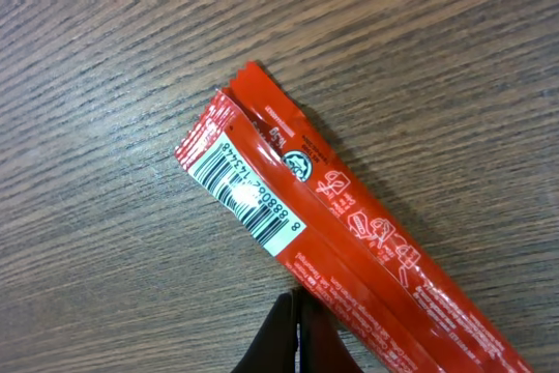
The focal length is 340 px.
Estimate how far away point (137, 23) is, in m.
0.091
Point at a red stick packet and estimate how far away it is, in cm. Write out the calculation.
Location: (307, 210)
Edges: (312, 291), (391, 215)
Size in pixels = sqrt((391 - 312)**2 + (291 - 215)**2) = 110 px
Actual size ~ 2.8 cm
Depth = focal length * actual size / size in pixels = 340 * 2.8 / 110 = 8.7 cm
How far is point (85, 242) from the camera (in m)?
0.112
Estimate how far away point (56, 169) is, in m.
0.108
